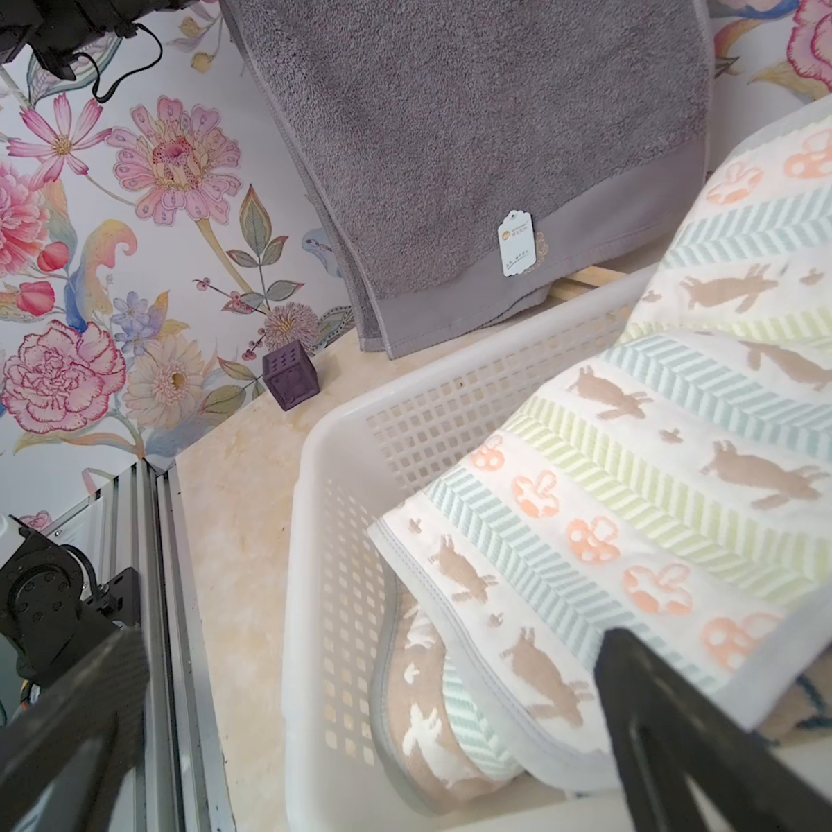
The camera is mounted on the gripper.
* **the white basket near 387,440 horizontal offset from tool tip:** 0.4 inches right
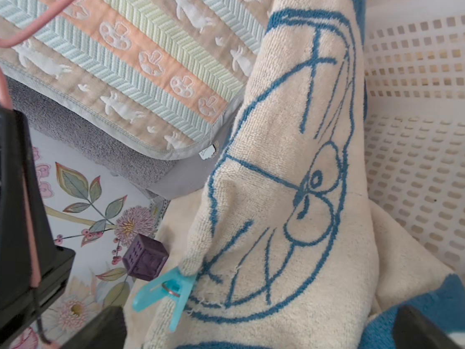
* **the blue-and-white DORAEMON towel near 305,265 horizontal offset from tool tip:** 1.4 inches right
